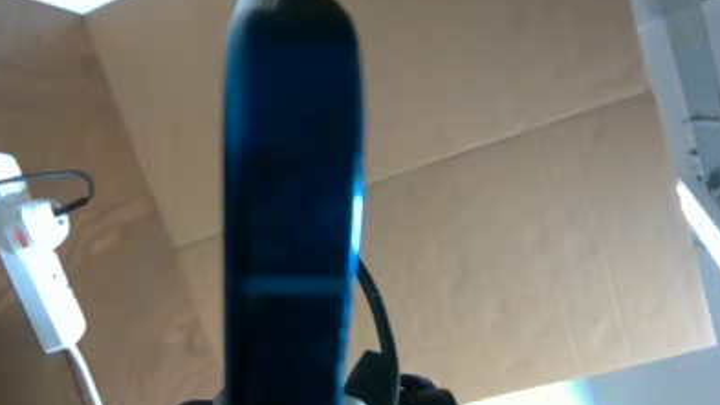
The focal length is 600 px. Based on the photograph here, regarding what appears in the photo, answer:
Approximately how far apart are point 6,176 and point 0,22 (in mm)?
257

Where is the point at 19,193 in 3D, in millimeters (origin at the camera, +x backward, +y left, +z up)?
(-547, 336, 10)

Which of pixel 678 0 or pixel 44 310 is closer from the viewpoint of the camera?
pixel 44 310

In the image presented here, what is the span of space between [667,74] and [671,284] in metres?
2.950

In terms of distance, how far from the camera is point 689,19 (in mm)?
3289

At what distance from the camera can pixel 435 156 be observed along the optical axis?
36.78 inches

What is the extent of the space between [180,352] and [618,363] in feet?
2.248

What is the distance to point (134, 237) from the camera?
0.859m

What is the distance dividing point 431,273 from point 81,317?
549 mm

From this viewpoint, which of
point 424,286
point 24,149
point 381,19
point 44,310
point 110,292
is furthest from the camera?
point 424,286

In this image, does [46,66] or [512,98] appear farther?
[512,98]

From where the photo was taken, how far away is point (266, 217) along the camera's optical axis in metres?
0.052

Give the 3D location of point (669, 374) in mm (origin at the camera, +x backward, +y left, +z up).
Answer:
(-3559, -1723, -977)

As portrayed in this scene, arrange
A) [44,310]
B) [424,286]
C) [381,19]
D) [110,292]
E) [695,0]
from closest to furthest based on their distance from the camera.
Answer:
[44,310] → [110,292] → [381,19] → [424,286] → [695,0]

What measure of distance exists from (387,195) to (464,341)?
0.887 ft

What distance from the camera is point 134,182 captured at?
36.37 inches

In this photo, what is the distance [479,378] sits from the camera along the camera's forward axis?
99.2cm

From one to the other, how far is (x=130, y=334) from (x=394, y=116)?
49.6 cm

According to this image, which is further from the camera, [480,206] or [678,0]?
[678,0]

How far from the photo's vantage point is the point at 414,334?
0.981 m

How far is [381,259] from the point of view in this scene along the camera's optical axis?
37.89 inches

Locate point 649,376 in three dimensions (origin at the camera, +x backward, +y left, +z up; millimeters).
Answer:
(-3559, -1617, -991)

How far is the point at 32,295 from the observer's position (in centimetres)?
54.2
